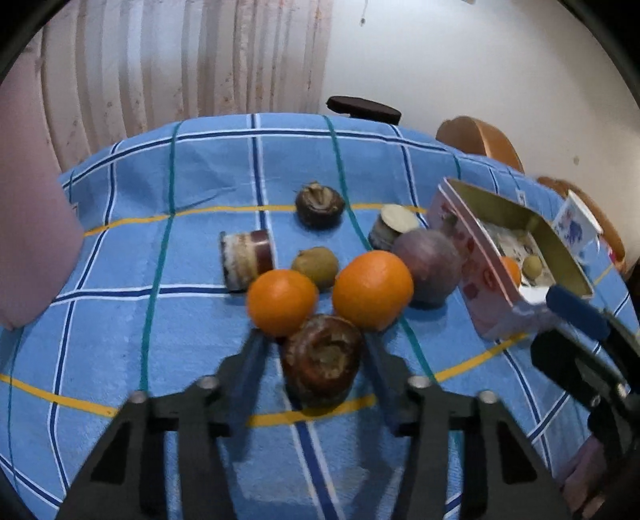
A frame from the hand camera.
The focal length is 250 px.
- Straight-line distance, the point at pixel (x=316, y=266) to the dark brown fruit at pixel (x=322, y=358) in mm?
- 58 mm
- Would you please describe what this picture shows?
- A black gripper reaches over a round table with a blue checked cloth, where assorted fruit and an open box are set out.
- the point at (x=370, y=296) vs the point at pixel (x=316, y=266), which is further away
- the point at pixel (x=316, y=266)
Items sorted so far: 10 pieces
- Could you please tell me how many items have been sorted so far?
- 10 pieces
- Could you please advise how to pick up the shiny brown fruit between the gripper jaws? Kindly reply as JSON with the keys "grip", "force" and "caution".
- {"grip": "close both jaws evenly around its sides", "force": "gentle", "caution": "avoid squeezing hard, as it may bruise or split"}
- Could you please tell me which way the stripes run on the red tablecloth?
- The tablecloth is blue, with crossing stripes.
